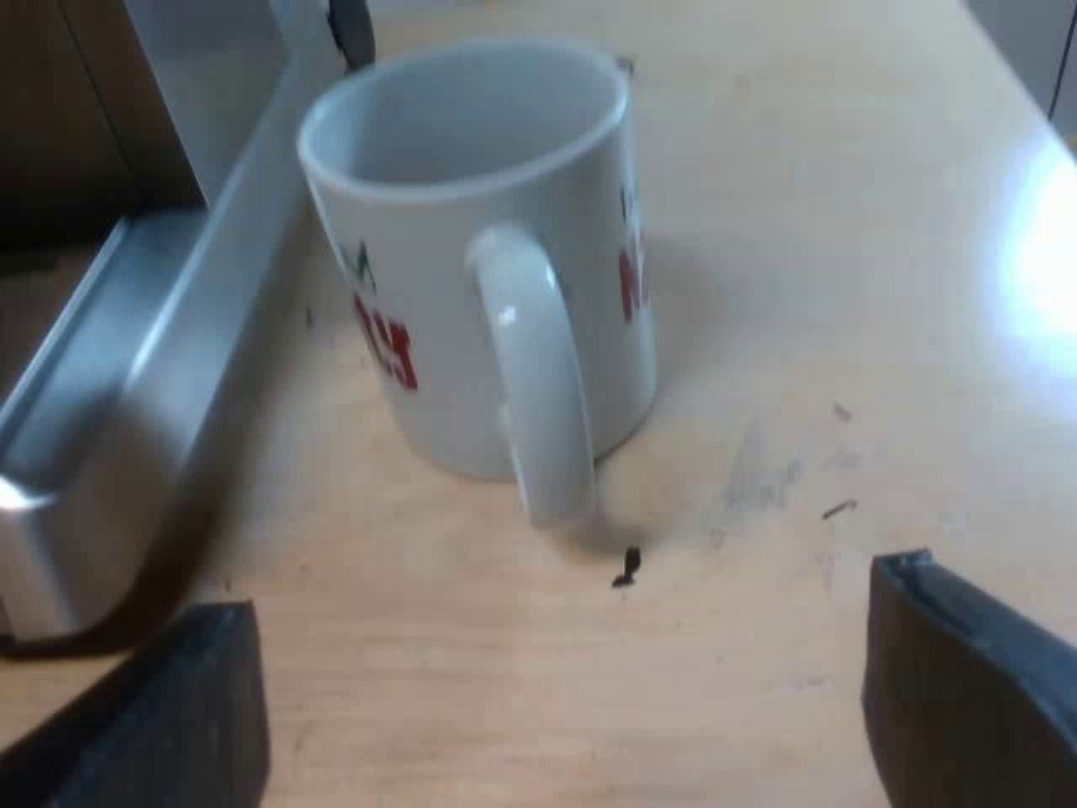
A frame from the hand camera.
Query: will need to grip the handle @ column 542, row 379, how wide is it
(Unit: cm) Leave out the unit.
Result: 1.7
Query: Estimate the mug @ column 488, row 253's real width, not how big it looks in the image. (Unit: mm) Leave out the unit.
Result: 75
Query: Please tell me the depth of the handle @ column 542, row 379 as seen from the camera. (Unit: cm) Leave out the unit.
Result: 21.3
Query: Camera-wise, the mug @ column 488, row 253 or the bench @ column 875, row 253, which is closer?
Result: mug
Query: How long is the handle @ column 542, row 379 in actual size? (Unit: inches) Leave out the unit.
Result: 2.7
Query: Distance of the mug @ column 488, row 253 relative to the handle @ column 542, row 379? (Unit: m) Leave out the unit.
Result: 0.034
